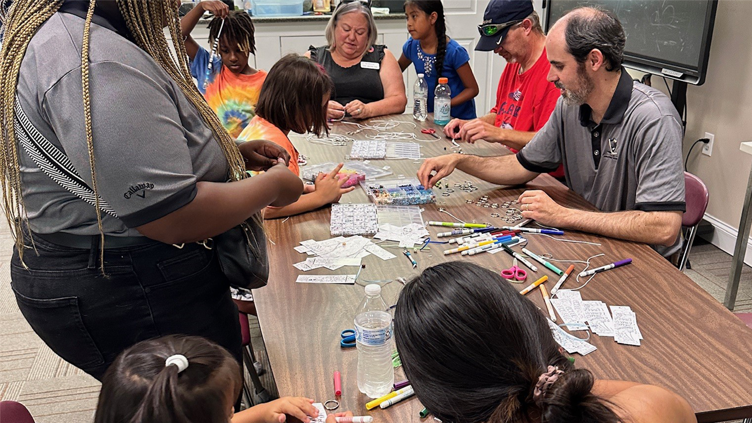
Operator: How wide is the blue-labeled water bottle at (374, 344), for grasping purposes?
1. 0.07 meters
2. 0.03 meters
3. 0.13 meters
Robot: 1.
Operator: Determine the physical width of the purple marker at (606, 267).
Robot: 0.01 meters
Operator: Tell me how long the purple marker at (606, 267) is, end to end.
1. 0.12 meters
2. 0.37 meters
3. 0.22 meters
Robot: 1.
Operator: What's the overall length of the bead organizer box at (398, 192)?
1. 0.21 meters
2. 0.13 meters
Robot: 1.
Operator: how long the green marker at (456, 224) is?
1. 0.07 meters
2. 0.24 meters
3. 0.10 meters
4. 0.15 meters
Robot: 4.
Operator: Tell me the actual length of the blue-labeled water bottle at (374, 344).
1. 0.21 meters
2. 0.10 meters
3. 0.44 meters
Robot: 1.
